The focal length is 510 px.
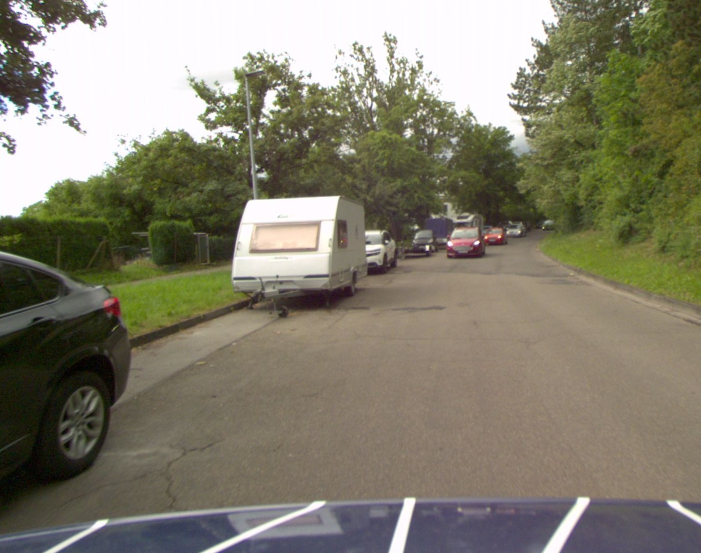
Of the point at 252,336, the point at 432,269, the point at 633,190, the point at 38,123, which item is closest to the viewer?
the point at 38,123

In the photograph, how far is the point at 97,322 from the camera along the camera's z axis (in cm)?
428

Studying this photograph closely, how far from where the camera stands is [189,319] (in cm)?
1005

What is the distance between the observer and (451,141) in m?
50.3

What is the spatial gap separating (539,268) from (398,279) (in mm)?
6836

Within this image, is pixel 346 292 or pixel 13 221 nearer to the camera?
pixel 346 292

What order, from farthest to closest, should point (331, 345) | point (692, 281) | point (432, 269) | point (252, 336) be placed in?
1. point (432, 269)
2. point (692, 281)
3. point (252, 336)
4. point (331, 345)

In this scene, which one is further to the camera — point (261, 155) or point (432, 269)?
point (432, 269)

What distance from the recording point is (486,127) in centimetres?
6399

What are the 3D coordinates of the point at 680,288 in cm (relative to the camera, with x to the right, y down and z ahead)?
(692, 26, 997)

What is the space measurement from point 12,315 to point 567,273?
17278 millimetres

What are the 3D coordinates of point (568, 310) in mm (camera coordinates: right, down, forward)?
(4608, 722, 10324)

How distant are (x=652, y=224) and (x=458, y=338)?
37.8 feet

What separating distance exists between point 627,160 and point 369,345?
16416mm

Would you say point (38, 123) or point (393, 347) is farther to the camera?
point (393, 347)

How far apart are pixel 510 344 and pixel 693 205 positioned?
6.94 m

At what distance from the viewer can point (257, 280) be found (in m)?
10.9

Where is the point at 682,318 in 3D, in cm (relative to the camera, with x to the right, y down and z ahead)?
(565, 72, 813)

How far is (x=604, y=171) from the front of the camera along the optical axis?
21.5m

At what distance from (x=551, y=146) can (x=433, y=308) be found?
24811mm

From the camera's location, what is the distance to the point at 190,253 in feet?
95.6

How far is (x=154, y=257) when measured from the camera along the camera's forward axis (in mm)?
31759

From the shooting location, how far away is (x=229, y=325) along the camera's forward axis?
10.4 metres
